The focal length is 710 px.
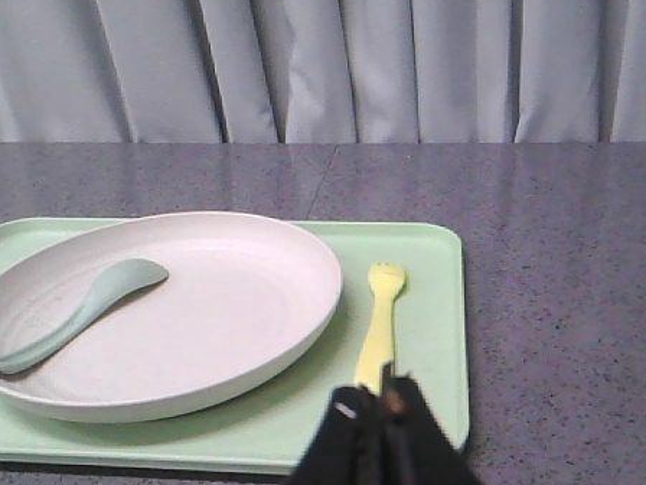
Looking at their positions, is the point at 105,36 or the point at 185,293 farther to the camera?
the point at 105,36

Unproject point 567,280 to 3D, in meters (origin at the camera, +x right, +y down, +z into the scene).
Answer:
(0.171, 0.027, 0.489)

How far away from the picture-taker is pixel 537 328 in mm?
439

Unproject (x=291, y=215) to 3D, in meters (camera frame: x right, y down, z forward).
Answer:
(-0.027, -0.023, 0.620)

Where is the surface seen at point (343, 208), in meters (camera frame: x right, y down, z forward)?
(0.018, -0.030, 0.624)

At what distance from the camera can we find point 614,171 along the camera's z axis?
667mm

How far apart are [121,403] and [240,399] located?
0.223 feet

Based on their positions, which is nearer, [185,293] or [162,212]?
[185,293]

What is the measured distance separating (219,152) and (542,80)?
0.35m

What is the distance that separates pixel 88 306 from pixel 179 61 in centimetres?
38.8

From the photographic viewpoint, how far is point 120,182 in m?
0.71

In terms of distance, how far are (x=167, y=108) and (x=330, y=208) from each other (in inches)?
10.96

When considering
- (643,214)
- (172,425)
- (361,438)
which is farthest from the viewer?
(643,214)

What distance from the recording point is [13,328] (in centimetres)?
45.5

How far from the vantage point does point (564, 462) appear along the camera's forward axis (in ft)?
1.10

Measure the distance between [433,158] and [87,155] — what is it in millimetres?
377

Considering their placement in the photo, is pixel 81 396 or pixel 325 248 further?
pixel 325 248

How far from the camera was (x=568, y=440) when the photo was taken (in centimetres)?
34.9

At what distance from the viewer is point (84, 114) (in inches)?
32.59

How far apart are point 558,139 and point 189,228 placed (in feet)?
1.40

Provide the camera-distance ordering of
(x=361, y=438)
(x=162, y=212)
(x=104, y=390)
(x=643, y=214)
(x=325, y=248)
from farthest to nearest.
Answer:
(x=162, y=212), (x=643, y=214), (x=325, y=248), (x=104, y=390), (x=361, y=438)

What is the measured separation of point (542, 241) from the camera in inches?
21.38

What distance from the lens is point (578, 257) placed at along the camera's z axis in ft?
1.70
